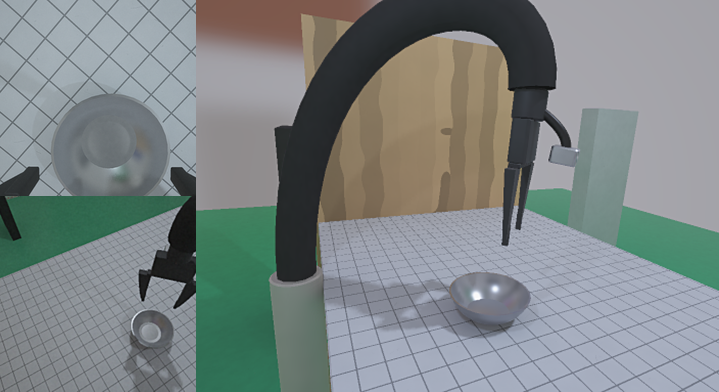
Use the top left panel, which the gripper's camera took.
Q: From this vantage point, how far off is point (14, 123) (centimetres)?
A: Maybe 26.3 centimetres.
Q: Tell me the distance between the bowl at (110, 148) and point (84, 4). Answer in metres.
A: My estimate is 0.183 metres.
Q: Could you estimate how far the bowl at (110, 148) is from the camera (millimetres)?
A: Its depth is about 263 millimetres.
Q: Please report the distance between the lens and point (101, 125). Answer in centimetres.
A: Point (101, 125) sits about 25.9 centimetres away.
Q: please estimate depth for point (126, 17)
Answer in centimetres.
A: 24.7 centimetres or so.
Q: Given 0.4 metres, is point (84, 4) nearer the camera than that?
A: yep
